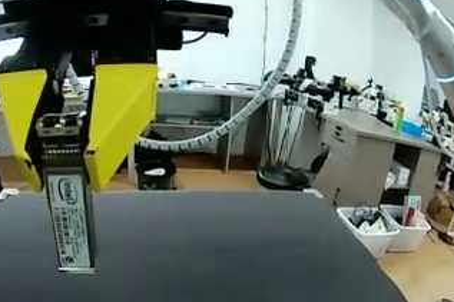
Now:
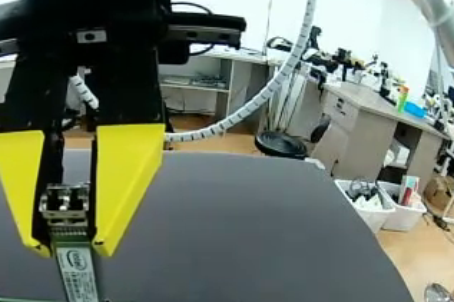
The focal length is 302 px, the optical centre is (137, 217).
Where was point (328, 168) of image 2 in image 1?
[329, 197]
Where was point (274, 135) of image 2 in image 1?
[275, 168]
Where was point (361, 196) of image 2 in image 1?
[365, 222]
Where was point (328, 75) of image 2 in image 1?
[325, 104]
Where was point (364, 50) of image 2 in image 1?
[359, 76]
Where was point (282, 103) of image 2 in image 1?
[282, 137]
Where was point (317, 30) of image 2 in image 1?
[311, 60]
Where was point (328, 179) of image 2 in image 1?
[329, 206]
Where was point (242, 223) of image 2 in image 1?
[242, 253]
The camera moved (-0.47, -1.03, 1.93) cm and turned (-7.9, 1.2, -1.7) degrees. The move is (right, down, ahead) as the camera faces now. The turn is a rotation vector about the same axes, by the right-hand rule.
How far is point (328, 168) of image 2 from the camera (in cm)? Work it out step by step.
Same point in image 1: (329, 197)
Lens distortion: too large to triangulate
Estimated depth ≈ 164.9 cm
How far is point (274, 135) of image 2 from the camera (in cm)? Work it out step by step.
Same point in image 1: (275, 168)
Lens distortion: too large to triangulate
Estimated depth ≈ 160.6 cm
